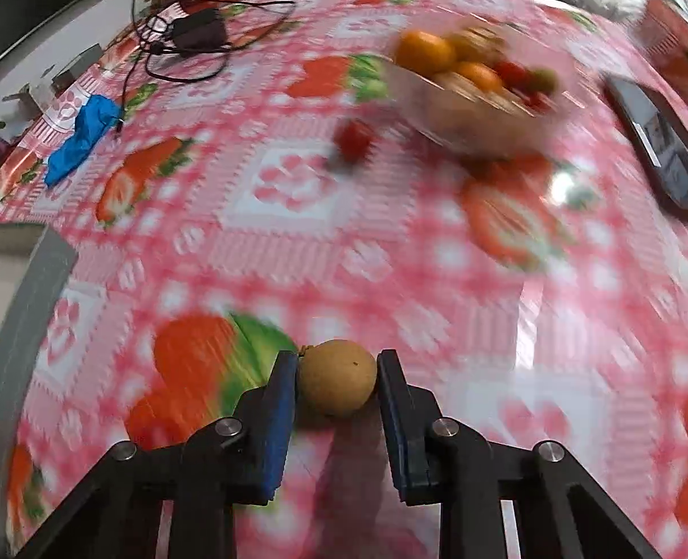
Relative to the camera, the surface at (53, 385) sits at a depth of 14.4cm.
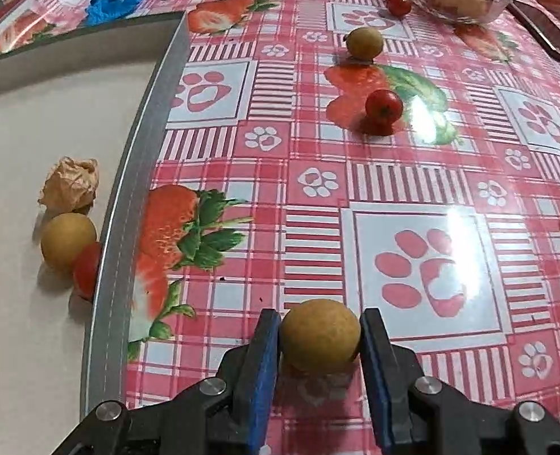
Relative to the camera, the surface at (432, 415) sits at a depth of 6.3cm.
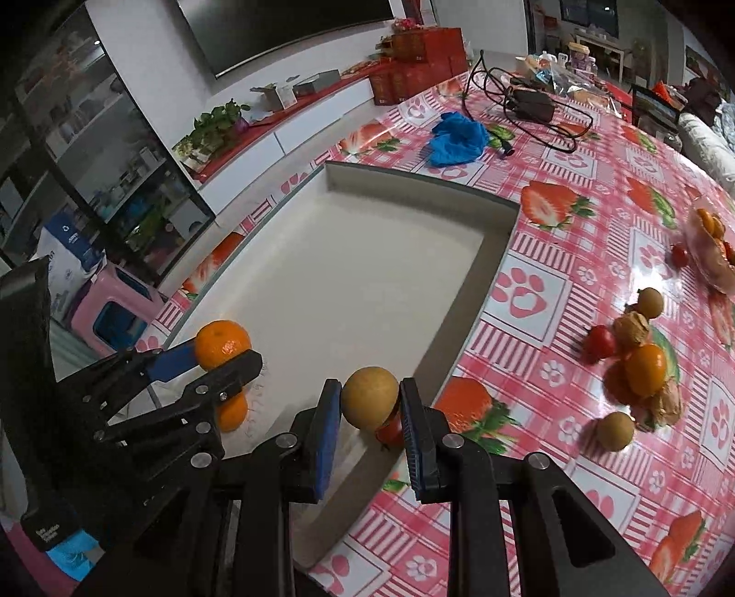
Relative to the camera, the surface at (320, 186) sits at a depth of 28.1cm.
